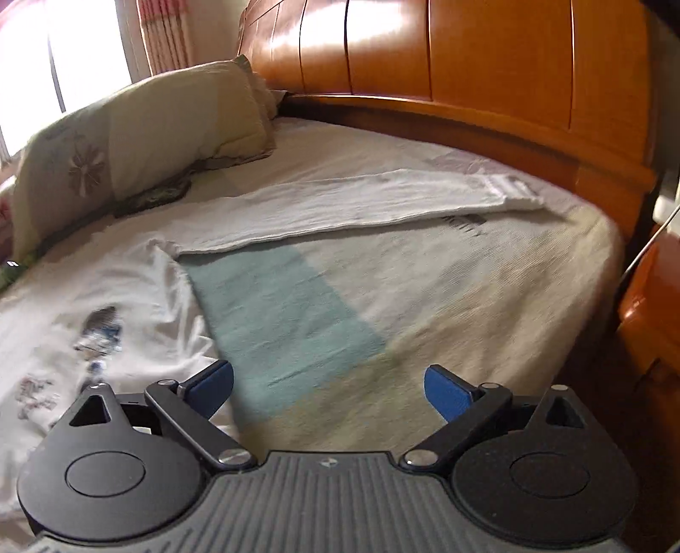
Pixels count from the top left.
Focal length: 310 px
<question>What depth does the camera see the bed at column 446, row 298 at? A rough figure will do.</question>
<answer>21 cm</answer>
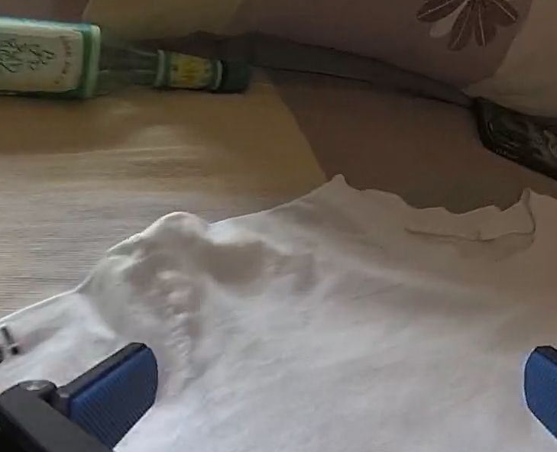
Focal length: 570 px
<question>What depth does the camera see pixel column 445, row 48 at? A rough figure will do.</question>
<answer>45 cm</answer>
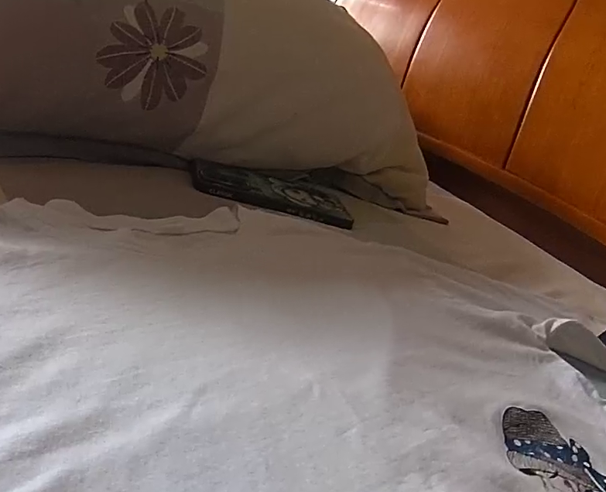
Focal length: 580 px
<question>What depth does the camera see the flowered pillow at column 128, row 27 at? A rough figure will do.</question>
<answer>49 cm</answer>
